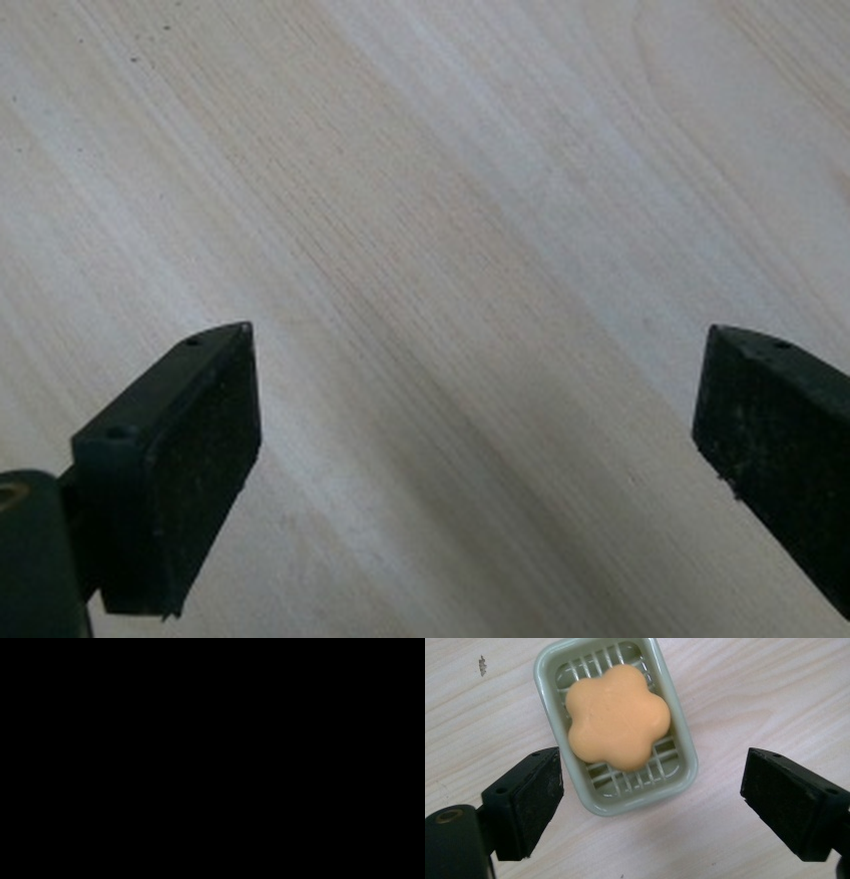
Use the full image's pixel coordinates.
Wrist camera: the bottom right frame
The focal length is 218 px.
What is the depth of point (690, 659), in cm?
17.4
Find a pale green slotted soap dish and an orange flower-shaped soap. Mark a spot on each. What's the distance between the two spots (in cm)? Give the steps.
Pale green slotted soap dish: pixel (688, 767), depth: about 14.8 cm
Orange flower-shaped soap: pixel (618, 717), depth: about 13.2 cm
Gap across the image: about 5.5 cm
Depth gap = 14.8 - 13.2 = 1.6 cm
Straight-line distance = sqrt(gap across the image^2 + depth gap^2) = sqrt(5.5^2 + 1.6^2) = 5.7 cm
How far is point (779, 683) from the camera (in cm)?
17.4
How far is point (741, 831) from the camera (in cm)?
18.0
